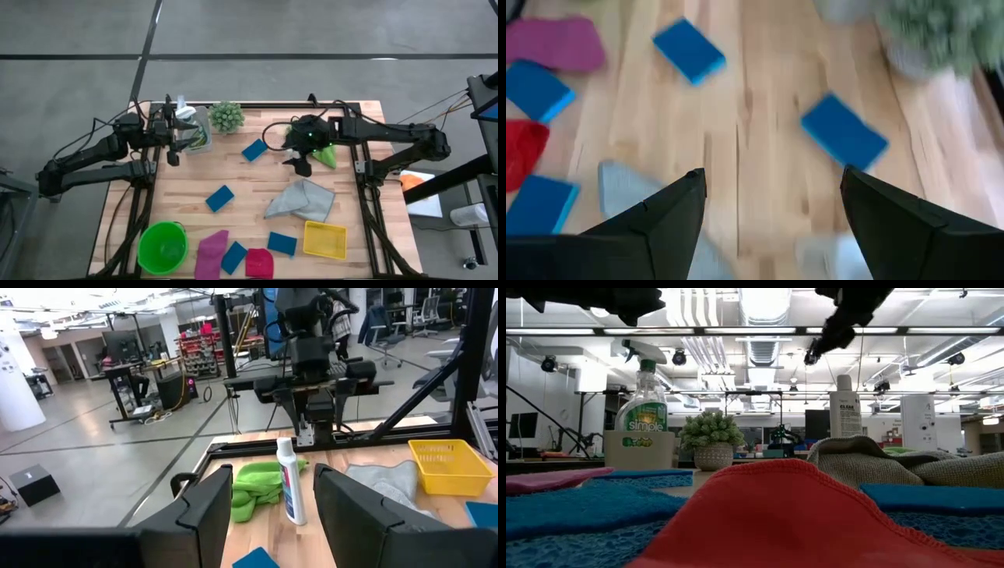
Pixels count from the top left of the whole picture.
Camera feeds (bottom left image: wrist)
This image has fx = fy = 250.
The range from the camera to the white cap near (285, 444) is 45.7 centimetres.
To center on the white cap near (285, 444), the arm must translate right.
